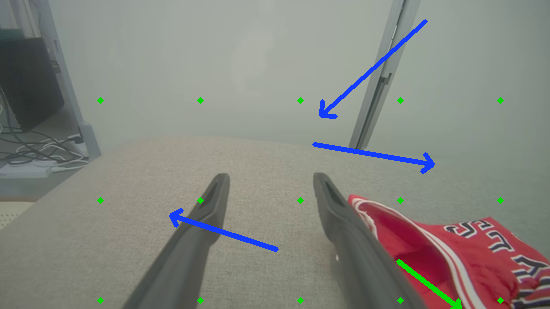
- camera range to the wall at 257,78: 62.1 cm.
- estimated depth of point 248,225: 23.0 cm.
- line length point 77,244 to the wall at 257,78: 54.3 cm.
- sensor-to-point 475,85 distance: 62.3 cm.
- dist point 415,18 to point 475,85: 29.6 cm.
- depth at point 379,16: 54.9 cm.
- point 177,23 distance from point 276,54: 27.8 cm.
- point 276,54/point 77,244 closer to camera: Point 77,244.
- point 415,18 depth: 55.3 cm.
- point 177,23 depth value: 54.9 cm.
